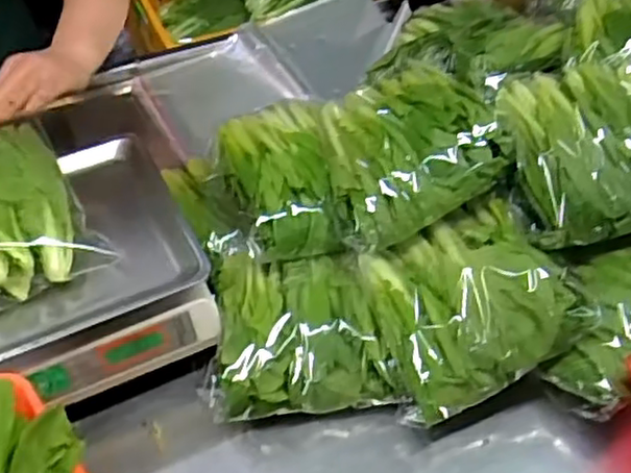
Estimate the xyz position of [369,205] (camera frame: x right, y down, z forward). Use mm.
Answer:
(51, -29, 699)

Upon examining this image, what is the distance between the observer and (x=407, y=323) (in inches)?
26.25

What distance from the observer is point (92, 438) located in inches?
27.76

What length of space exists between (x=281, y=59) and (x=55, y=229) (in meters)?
0.50

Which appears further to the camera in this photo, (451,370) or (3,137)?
(3,137)

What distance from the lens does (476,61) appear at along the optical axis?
76.0cm

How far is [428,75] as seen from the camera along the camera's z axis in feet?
2.57

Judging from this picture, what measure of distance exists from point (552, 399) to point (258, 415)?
0.887 feet

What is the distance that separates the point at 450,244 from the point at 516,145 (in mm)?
115

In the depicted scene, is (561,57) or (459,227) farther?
(561,57)

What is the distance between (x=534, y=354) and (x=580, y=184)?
0.17 meters

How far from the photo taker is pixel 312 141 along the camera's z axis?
77.8 cm

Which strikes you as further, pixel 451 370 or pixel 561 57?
pixel 561 57

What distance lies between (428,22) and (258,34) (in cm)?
26.2

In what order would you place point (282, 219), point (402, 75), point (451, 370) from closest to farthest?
point (451, 370)
point (282, 219)
point (402, 75)

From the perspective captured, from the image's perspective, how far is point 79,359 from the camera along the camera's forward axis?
0.67 meters

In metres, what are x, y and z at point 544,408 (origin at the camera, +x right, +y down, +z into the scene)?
(0.217, 0.164, 0.692)

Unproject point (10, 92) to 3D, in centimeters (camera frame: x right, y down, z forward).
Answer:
(-31.2, -14.8, 77.3)

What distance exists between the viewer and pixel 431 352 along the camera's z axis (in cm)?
65.7

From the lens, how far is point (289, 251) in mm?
724

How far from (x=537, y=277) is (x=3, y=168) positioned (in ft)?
1.65

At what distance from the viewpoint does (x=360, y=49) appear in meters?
1.11

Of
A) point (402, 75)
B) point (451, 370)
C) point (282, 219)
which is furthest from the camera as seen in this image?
point (402, 75)
